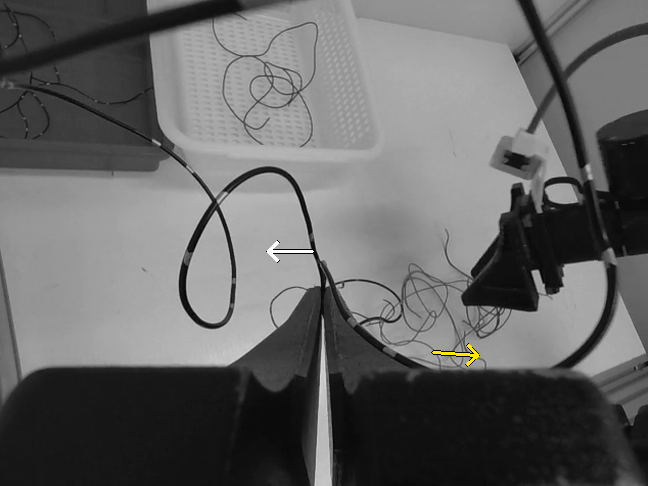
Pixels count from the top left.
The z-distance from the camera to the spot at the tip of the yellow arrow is 564 mm.
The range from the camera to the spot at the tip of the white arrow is 498 mm.
